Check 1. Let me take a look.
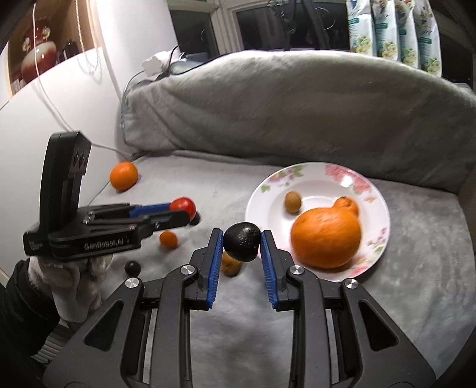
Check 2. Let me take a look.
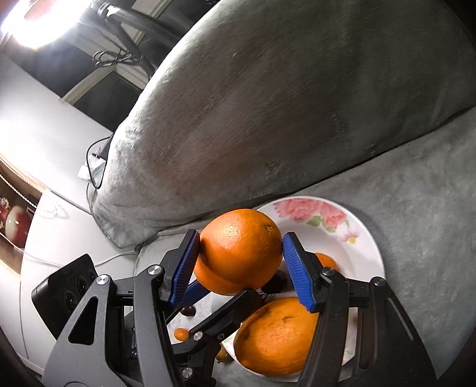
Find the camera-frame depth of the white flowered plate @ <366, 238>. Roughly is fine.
11 cm.
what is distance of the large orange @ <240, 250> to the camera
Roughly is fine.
11 cm.
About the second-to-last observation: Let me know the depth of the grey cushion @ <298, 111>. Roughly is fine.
24 cm.
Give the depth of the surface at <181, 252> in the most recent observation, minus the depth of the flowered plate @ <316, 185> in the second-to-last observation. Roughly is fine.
-16 cm.
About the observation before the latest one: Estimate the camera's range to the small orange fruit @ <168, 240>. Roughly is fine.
23 cm.
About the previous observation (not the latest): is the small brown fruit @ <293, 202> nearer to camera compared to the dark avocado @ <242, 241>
No.
